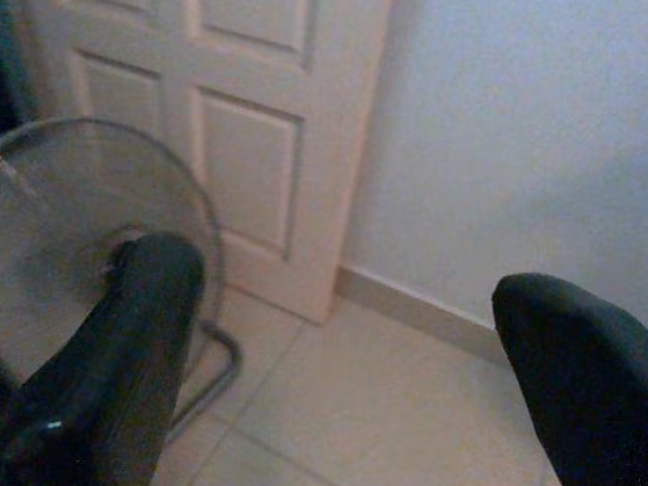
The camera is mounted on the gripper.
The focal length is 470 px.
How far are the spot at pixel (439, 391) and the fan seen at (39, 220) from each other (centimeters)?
76.6 centimeters
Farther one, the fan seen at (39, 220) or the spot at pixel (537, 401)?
The fan seen at (39, 220)
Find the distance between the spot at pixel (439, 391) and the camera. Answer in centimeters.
95.6 centimeters
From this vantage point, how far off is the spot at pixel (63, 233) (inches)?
23.1 inches
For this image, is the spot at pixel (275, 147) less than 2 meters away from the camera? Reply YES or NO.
YES
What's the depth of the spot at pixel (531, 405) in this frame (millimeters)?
91 millimeters
